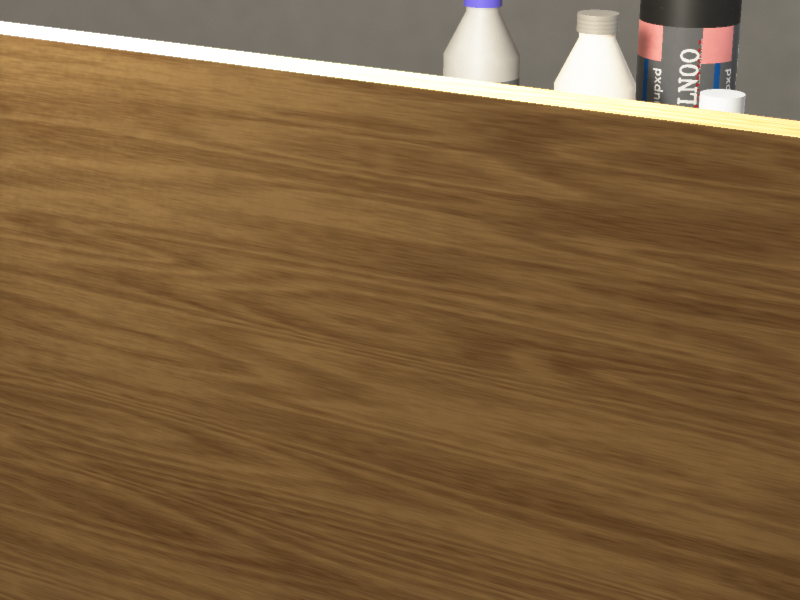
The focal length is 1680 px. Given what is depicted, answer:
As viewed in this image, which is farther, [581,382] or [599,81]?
[599,81]

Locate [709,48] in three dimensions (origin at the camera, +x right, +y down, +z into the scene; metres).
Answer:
(0.230, -0.187, 1.252)

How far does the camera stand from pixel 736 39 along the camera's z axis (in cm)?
126.8

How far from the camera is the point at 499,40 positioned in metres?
1.294

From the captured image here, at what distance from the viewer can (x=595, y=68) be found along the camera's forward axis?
119.0 cm

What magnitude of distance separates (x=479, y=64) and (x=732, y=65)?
0.191 metres

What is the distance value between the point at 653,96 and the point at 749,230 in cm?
81.3

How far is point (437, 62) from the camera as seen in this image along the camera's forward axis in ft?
14.554

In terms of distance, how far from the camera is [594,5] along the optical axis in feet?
14.268

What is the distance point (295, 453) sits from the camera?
0.589 meters

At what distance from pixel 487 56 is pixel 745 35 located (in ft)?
10.480

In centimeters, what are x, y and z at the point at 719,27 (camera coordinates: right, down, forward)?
(23.7, -20.2, 125.0)

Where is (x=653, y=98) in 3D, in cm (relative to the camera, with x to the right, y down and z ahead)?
(19.2, -15.3, 127.5)

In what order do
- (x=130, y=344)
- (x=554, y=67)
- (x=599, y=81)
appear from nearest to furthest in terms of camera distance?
(x=130, y=344) < (x=599, y=81) < (x=554, y=67)

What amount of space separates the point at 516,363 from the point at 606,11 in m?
0.721

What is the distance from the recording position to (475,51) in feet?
4.234

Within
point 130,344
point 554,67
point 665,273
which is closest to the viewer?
point 665,273

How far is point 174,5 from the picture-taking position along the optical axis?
14.618 feet

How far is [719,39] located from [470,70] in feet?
0.619

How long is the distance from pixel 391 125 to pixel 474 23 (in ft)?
2.565

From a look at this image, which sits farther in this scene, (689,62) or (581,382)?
(689,62)

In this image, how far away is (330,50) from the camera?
14.611 feet
